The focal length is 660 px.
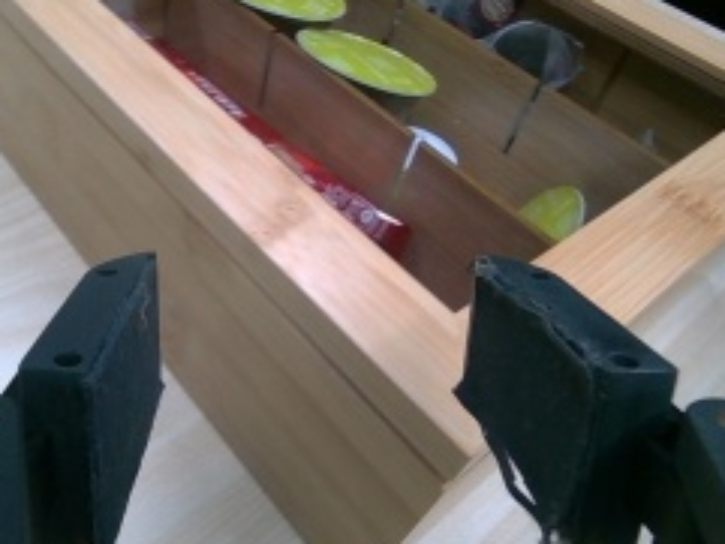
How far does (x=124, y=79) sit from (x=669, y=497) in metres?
0.159

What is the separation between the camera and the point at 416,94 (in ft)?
0.749

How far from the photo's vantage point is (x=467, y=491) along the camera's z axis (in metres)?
0.212

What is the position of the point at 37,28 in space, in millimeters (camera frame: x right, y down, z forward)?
(-98, -74, 184)

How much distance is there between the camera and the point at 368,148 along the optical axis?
8.62 inches

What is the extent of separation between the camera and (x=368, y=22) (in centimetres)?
28.7

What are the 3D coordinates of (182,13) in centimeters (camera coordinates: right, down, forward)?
(-7.4, -10.6, 26.0)

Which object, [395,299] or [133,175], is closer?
[395,299]

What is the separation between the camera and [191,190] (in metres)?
0.154

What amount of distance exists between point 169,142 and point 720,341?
0.243 m

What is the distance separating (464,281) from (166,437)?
105mm

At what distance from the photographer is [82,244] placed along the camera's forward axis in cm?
22.9

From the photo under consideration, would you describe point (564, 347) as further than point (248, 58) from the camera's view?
No

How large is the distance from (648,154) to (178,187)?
0.157 meters

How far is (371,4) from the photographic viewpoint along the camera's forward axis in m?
0.282

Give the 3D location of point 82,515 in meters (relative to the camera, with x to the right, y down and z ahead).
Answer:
(-0.032, 0.028, 0.071)

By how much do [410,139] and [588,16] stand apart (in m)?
0.128

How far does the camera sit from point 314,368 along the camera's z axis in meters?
0.147

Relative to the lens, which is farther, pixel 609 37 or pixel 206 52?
pixel 609 37

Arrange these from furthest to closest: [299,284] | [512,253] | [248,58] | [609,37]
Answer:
[609,37], [248,58], [512,253], [299,284]

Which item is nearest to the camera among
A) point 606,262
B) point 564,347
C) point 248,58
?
point 564,347

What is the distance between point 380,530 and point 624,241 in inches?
3.69

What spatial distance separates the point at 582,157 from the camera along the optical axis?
24.7 cm
